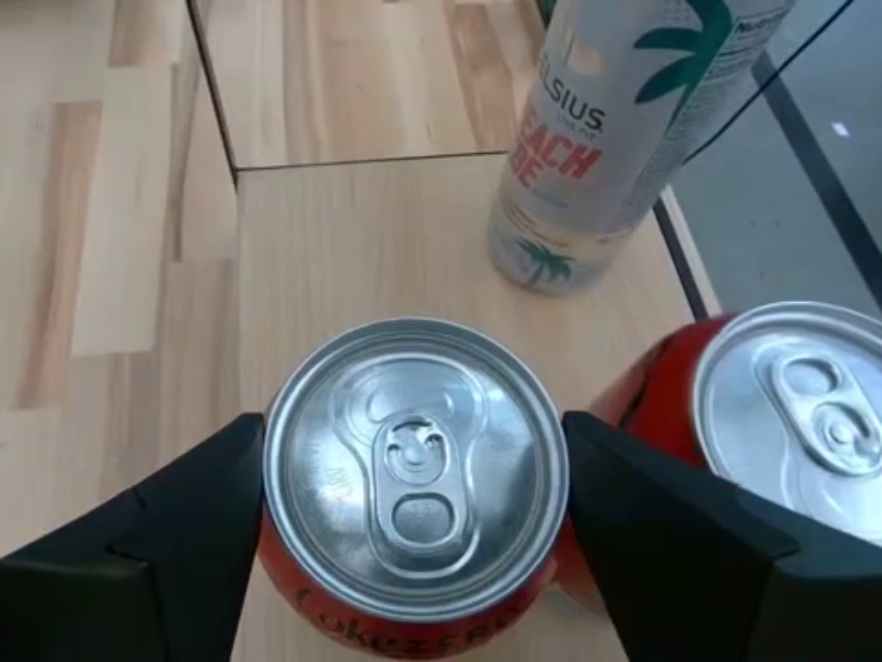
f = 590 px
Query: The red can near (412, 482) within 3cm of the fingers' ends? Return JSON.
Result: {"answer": true}
